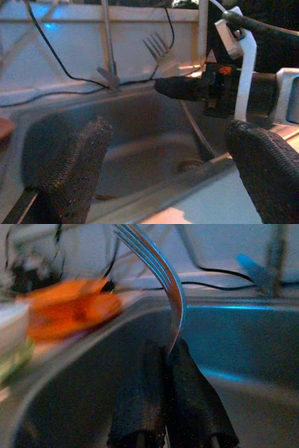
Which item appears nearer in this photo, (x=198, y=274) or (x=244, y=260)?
(x=244, y=260)

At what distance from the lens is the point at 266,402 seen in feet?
1.127

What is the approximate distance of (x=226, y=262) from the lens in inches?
14.75

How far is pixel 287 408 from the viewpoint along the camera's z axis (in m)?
0.329

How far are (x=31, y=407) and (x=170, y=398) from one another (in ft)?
0.698

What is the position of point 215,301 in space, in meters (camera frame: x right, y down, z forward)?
(0.129, -0.064, 0.364)

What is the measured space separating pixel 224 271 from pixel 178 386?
1.209ft

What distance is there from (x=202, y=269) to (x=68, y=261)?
461mm

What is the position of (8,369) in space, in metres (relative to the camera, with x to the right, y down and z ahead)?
(-0.187, 0.047, 0.246)

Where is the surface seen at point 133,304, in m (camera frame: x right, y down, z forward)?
(-0.038, -0.069, 0.435)

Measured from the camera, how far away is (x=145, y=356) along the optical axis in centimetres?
7.6

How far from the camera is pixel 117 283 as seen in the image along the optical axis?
546 mm

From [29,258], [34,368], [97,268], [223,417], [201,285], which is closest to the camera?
[223,417]

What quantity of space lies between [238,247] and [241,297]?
97 mm

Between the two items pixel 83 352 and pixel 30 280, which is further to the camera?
pixel 30 280

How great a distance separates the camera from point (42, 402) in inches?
8.93

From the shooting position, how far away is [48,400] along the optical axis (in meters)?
0.236

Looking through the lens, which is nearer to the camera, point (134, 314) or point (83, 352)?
point (83, 352)

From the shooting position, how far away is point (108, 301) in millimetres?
436

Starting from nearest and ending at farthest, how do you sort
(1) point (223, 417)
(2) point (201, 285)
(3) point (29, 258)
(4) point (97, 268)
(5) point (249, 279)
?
(1) point (223, 417) < (5) point (249, 279) < (2) point (201, 285) < (4) point (97, 268) < (3) point (29, 258)

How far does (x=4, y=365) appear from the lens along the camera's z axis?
251mm

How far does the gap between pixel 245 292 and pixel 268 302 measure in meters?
0.059

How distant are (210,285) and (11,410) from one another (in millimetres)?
403
